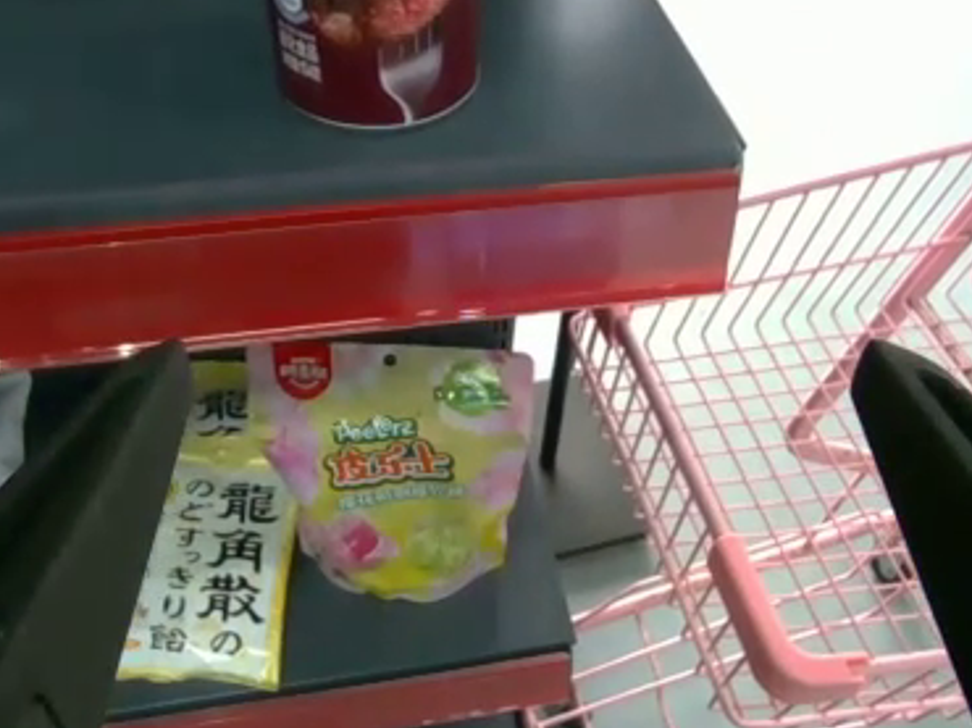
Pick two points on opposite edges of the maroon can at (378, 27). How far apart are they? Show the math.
True size ≈ 6.4 cm
Endpoints: (274, 27), (479, 27)
Apparent size = 479 − 274 = 205 px
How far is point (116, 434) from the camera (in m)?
0.101
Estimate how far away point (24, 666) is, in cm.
7.5
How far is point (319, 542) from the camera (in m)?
0.626
